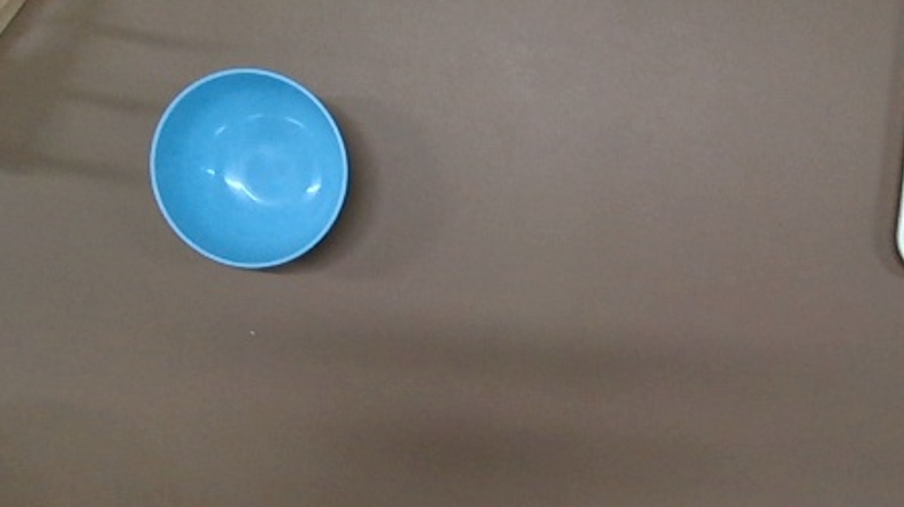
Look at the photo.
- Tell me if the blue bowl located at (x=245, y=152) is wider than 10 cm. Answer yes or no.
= yes
